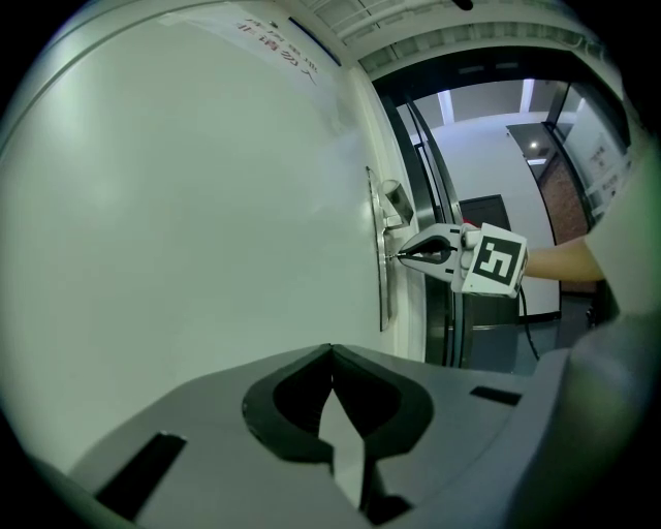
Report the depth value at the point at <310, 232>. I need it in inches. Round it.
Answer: 6 inches
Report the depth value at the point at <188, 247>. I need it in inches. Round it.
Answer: 3 inches
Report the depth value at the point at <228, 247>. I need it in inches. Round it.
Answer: 4 inches
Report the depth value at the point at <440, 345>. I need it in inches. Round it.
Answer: 20 inches
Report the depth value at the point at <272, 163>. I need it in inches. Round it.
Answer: 5 inches
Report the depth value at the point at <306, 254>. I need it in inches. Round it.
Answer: 6 inches
